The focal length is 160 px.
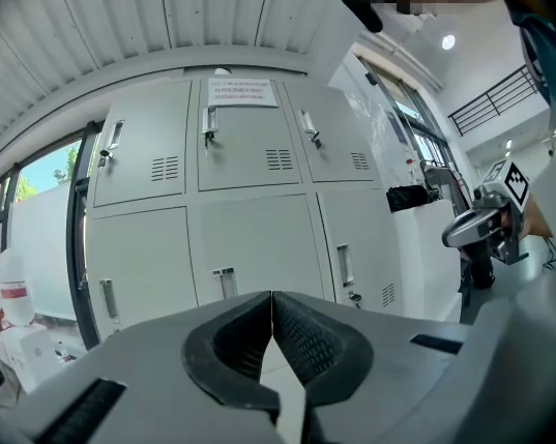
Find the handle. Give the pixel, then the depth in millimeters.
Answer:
[225, 283], 323 millimeters

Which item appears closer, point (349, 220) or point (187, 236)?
point (187, 236)

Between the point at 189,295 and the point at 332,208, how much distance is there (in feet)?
1.375

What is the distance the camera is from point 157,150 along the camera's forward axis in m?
0.322

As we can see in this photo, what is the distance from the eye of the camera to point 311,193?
413 mm

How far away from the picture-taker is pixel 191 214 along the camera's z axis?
32.5 cm

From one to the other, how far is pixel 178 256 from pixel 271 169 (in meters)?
0.310

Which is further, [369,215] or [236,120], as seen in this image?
[369,215]

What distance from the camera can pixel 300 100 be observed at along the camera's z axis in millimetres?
470

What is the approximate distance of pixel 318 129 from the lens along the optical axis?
0.464 metres

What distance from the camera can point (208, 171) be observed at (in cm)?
35.1

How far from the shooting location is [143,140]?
313mm

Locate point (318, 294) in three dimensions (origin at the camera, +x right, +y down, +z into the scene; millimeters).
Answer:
(103, 185, 374)

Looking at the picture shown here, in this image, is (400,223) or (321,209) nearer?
(321,209)

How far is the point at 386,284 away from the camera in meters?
0.436

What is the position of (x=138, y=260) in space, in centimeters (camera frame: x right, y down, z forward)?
(-31.6, 9.1, 27.7)

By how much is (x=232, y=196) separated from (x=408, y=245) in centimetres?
62.6

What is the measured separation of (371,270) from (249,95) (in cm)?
67.5
